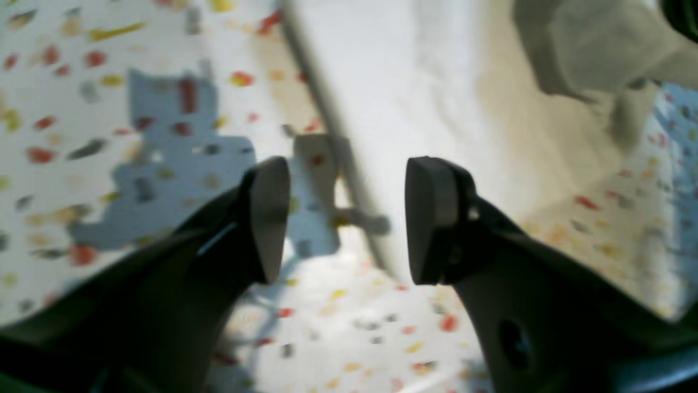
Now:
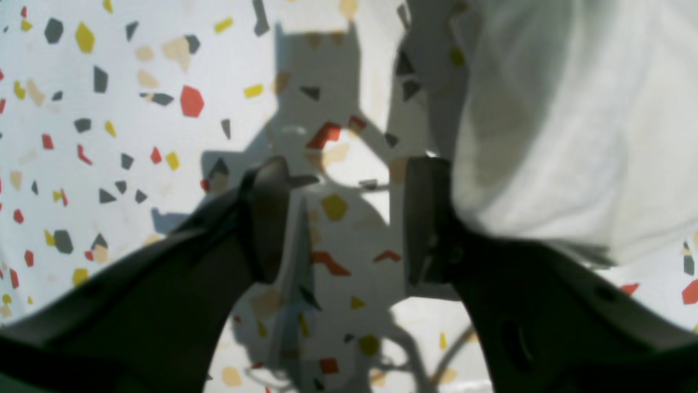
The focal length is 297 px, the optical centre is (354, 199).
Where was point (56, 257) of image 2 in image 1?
out of view
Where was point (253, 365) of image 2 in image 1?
out of view
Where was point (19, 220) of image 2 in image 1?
out of view
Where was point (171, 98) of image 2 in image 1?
[58, 252]
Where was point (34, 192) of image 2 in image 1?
out of view
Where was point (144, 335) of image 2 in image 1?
on the gripper
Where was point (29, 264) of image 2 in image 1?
out of view
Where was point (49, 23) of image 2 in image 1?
out of view
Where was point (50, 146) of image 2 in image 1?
out of view
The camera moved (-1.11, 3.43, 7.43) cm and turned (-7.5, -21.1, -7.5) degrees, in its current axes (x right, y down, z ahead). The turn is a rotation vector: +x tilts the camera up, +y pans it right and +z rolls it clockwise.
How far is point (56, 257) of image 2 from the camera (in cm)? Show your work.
In image 1: out of view, so can't triangulate
Depth ≈ 16.6 cm
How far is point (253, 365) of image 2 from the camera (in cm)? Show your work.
In image 1: out of view, so can't triangulate
Depth ≈ 15.6 cm
